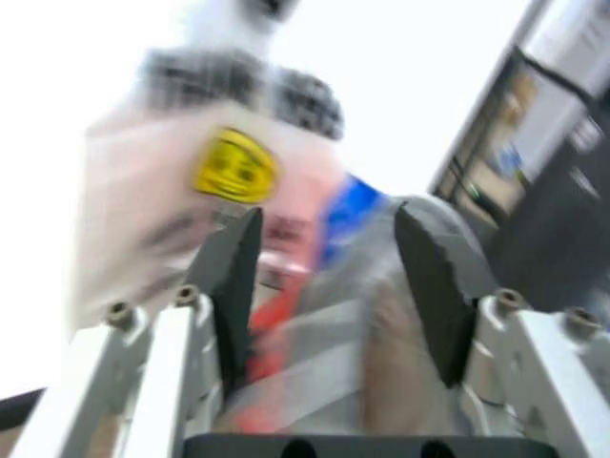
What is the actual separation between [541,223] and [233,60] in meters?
0.687

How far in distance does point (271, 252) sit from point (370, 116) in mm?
224

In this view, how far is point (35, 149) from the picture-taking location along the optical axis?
0.288m

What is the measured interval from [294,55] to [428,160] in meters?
0.422

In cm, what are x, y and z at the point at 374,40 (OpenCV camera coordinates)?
(9.8, -19.3, 41.7)

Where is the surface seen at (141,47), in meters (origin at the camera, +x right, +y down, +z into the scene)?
(-0.125, -0.107, 0.238)

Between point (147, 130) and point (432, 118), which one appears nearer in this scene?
point (147, 130)

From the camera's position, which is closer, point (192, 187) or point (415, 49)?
point (192, 187)

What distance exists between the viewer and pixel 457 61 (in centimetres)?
53.2

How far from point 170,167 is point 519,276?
0.731 meters

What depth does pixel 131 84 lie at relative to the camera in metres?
0.242

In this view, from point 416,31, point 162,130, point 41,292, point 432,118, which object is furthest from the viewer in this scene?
point 432,118

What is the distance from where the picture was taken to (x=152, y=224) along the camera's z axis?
1.105 ft

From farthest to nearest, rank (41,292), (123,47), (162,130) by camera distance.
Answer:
1. (41,292)
2. (162,130)
3. (123,47)

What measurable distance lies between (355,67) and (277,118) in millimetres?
139

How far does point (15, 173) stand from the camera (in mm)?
289

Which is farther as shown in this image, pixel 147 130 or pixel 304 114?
pixel 304 114

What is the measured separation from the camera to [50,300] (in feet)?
1.227

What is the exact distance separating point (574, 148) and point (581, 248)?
0.149 meters

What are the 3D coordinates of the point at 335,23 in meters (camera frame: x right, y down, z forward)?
(0.041, -0.189, 0.375)

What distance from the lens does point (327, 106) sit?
0.360 metres

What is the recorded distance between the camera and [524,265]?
26.68 inches

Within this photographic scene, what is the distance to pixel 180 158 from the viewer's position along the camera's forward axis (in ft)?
1.067
